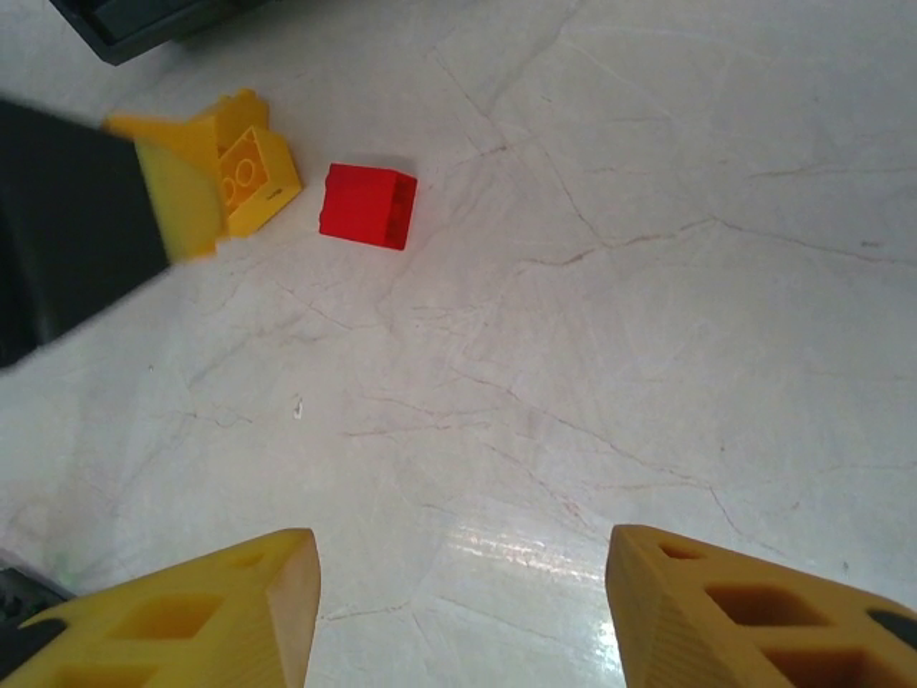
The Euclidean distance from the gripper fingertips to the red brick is 17.5 centimeters.
